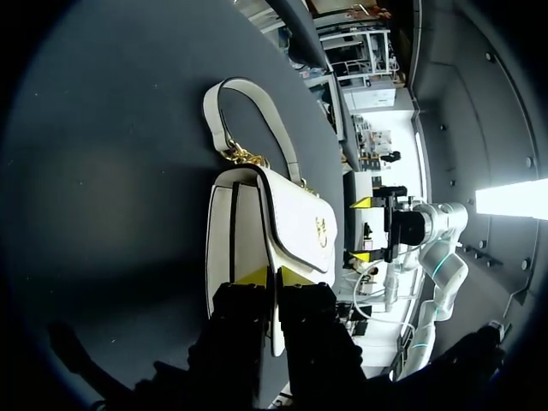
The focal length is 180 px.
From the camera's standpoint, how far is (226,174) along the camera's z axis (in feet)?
0.413

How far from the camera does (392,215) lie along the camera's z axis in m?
0.323

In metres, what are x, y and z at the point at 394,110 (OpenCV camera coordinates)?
(3.376, -2.600, 3.756)

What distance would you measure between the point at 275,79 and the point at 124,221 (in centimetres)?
28.1

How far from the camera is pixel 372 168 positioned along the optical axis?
435.8 cm

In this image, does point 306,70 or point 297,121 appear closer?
point 297,121

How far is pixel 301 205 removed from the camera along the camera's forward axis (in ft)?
0.484

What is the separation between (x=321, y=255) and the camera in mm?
169

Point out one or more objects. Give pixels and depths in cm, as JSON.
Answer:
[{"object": "bag", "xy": [258, 231], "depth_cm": 11.7}]

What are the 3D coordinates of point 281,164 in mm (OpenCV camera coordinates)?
(10, -53, 244)

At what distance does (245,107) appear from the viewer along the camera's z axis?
177 millimetres

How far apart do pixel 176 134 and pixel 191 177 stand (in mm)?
34

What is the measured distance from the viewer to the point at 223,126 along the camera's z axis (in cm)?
13.2

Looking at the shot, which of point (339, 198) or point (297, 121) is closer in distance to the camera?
point (297, 121)

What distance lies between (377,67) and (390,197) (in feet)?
14.070

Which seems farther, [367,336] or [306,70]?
[367,336]

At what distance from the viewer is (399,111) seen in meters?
3.691

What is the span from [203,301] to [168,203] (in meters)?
0.081
